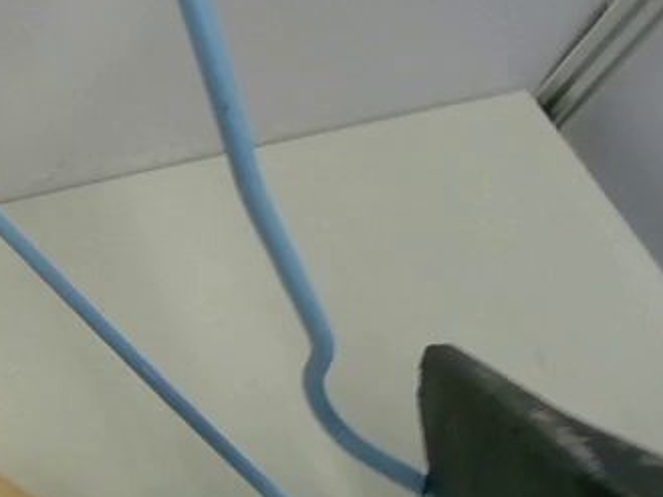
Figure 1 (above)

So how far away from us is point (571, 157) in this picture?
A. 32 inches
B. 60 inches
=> A
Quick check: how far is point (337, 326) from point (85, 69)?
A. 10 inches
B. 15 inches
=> A
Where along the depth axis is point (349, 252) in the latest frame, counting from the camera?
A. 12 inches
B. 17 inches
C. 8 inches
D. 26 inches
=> D
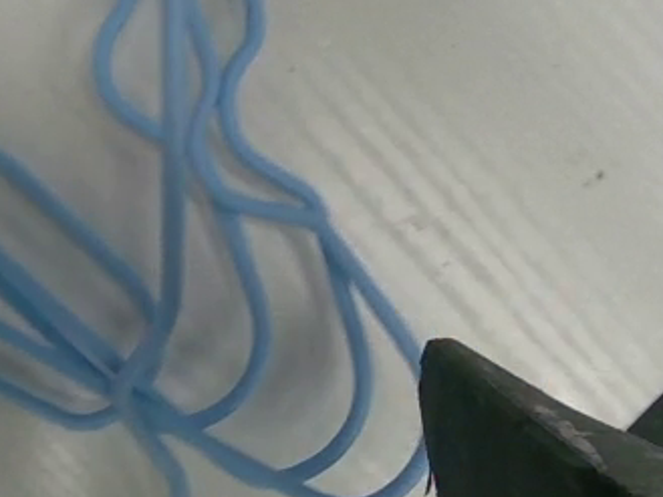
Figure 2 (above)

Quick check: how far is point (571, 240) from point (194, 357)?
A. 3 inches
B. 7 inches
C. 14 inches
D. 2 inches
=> A
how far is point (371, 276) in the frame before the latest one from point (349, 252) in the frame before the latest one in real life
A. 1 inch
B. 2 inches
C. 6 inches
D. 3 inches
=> A
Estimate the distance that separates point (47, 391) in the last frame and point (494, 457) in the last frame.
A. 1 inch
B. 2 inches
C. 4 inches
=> C
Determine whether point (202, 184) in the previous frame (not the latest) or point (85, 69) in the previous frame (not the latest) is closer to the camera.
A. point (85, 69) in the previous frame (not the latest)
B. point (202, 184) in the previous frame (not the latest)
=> A
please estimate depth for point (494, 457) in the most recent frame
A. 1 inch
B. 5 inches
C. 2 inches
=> B
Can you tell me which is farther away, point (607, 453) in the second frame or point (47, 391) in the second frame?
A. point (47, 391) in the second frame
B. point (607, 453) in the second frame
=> A
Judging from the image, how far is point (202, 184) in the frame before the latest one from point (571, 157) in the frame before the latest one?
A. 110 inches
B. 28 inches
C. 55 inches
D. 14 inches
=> D
